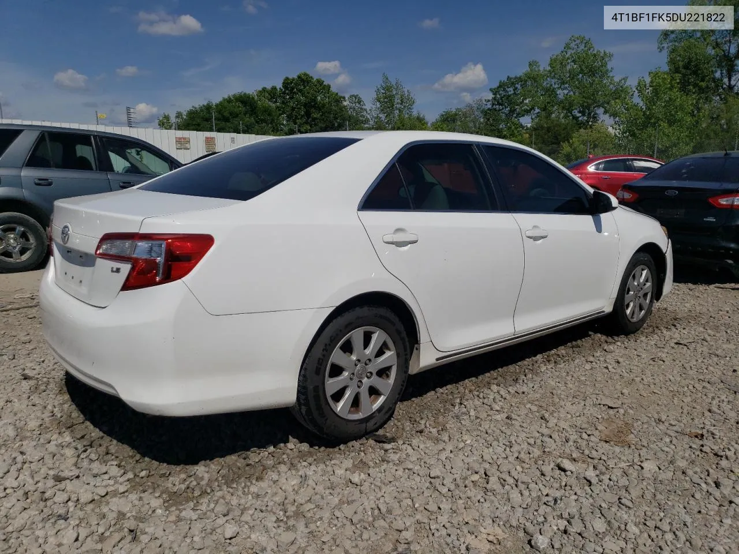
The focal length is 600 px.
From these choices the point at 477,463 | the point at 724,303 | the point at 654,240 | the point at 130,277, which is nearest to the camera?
the point at 130,277

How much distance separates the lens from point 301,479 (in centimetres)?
277

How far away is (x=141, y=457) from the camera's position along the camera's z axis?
115 inches

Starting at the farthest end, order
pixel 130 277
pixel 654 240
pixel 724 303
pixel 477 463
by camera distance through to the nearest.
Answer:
pixel 724 303 > pixel 654 240 > pixel 477 463 > pixel 130 277

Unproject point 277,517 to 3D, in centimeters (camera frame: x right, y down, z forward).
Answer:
(-38, 99, 249)

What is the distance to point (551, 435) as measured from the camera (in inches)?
127

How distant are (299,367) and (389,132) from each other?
1.45 m

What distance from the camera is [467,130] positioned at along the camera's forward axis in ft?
197

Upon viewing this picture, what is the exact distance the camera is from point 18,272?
23.1ft

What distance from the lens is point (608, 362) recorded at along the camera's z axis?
4.40 meters

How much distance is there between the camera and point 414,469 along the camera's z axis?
2.88 meters

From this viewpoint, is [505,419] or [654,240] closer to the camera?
[505,419]

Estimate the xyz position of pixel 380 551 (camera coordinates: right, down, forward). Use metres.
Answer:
(0.04, 1.05, 2.31)

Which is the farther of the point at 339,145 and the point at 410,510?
the point at 339,145

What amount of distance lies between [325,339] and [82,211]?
1.27 m

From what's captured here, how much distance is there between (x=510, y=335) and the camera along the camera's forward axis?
3.73m

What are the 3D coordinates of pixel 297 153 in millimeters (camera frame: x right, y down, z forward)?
(-385, -660, 3240)

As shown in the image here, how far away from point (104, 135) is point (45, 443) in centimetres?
569

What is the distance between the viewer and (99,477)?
8.96 ft

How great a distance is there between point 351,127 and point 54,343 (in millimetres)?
61239

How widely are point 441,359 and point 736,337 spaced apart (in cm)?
310

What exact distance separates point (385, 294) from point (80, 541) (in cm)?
166

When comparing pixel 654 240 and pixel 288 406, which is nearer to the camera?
pixel 288 406
